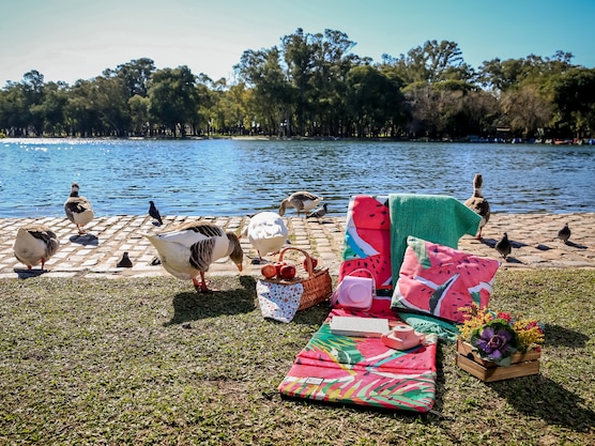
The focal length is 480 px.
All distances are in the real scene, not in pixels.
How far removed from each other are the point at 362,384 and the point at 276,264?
7.95 feet

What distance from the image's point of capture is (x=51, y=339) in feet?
16.6

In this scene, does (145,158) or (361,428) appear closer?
(361,428)

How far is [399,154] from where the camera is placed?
162 feet

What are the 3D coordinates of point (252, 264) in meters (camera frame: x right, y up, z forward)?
(-0.80, -0.73, 8.36)

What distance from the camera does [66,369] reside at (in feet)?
14.6

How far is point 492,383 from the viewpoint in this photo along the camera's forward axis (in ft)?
14.1

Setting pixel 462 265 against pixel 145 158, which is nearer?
pixel 462 265

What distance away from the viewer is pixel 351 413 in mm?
3790

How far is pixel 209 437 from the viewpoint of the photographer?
11.5 feet

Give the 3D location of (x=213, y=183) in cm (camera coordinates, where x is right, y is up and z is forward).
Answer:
(-443, 209, 2508)

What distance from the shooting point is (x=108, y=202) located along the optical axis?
18.4m

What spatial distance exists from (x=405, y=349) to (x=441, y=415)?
0.98m

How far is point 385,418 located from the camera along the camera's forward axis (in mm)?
3733

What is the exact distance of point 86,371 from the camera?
4401 millimetres

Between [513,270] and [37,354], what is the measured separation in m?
7.02

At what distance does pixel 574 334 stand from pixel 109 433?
478 cm

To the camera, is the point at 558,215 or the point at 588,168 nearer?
the point at 558,215

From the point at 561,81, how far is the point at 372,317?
277ft

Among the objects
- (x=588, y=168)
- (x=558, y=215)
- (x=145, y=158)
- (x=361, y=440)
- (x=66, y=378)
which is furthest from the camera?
(x=145, y=158)

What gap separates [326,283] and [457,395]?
254 centimetres

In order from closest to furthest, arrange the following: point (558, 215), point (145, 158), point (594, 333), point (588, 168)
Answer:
point (594, 333) → point (558, 215) → point (588, 168) → point (145, 158)

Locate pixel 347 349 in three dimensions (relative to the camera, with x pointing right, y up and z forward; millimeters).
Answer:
(490, -1246, 4734)
